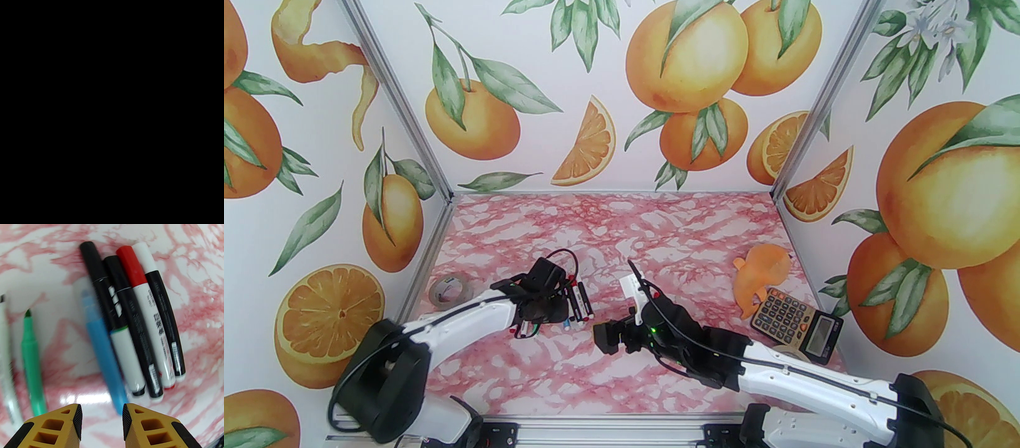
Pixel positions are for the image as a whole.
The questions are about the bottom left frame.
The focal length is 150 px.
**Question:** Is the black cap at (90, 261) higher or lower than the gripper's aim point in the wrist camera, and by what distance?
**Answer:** 8.8 centimeters up

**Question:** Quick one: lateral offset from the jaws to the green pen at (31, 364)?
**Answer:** 5.1 centimeters to the left

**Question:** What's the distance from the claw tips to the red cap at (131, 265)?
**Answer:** 11.2 centimeters

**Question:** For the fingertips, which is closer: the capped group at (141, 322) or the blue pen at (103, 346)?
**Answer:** the blue pen

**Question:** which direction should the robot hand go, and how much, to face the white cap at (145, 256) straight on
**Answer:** 4.8 centimeters to the right, 9.4 centimeters up

